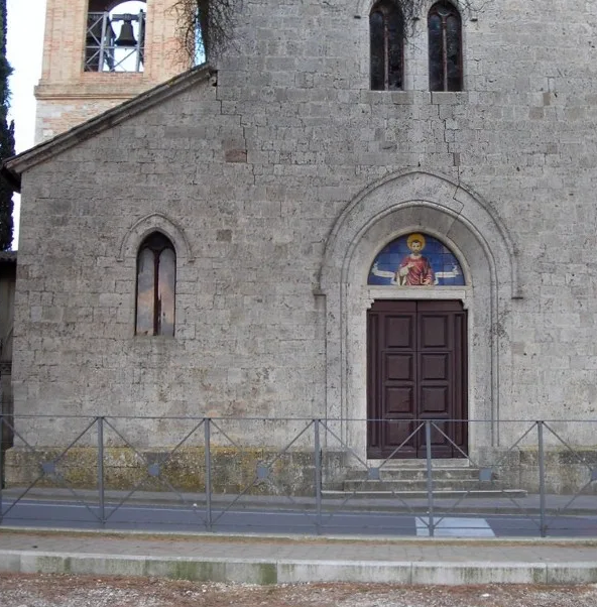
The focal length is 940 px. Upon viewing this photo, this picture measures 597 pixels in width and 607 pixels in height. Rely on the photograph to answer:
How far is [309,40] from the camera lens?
13.6 m

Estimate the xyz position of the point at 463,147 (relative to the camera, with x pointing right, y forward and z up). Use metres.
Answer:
(2.38, 13.42, 2.25)

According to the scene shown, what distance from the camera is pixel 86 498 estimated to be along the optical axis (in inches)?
486

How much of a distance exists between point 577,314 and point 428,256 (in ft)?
7.53

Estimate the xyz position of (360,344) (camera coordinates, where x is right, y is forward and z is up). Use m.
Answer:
(0.89, 13.57, -0.58)

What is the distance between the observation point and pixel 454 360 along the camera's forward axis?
538 inches

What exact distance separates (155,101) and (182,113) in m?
0.40

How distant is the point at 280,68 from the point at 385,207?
8.33 feet

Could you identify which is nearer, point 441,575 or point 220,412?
point 441,575

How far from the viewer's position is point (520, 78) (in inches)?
531

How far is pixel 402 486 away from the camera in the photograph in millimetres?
12867

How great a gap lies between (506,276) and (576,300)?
103cm

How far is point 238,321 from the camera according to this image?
518 inches

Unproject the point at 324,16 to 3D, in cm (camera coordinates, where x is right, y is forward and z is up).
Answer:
(37, 1364, 422)

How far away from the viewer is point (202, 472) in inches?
511

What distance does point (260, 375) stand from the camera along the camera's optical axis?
42.9ft

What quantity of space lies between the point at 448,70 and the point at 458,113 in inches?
31.0

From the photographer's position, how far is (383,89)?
1375cm

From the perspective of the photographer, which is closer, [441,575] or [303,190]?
[441,575]

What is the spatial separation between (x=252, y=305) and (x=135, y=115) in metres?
3.18
